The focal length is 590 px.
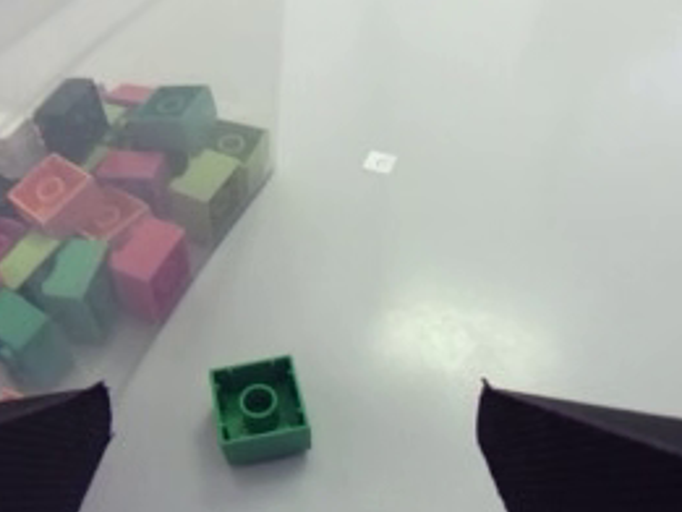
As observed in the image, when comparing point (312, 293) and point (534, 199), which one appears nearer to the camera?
point (312, 293)

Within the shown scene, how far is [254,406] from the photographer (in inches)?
8.39

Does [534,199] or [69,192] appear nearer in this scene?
[69,192]

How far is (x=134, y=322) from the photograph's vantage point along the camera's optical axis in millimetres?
214

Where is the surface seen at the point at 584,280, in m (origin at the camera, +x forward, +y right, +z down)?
(0.270, 0.118, 0.012)

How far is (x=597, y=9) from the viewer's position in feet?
1.59

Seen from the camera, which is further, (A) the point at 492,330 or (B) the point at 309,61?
(B) the point at 309,61

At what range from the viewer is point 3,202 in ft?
0.39

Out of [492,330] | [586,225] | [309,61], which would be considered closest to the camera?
[492,330]

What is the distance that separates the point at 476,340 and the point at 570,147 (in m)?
0.16

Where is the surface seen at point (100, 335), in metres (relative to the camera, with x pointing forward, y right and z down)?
(0.189, -0.082, 0.028)

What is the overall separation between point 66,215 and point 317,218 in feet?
0.53

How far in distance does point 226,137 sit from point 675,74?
37.5 cm

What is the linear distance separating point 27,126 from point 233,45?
4.63 inches

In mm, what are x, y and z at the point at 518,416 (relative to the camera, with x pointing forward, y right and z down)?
(92, 29, 26)

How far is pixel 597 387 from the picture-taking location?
9.11 inches

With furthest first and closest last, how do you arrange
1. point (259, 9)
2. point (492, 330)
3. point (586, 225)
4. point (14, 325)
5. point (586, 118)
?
point (586, 118), point (586, 225), point (492, 330), point (259, 9), point (14, 325)

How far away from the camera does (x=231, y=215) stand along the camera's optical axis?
27.7 cm

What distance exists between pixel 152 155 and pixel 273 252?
103 millimetres

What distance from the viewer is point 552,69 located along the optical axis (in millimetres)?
402

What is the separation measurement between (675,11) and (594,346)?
447 millimetres

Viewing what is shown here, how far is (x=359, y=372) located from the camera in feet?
0.78

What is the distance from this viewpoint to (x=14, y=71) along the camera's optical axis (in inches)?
4.20
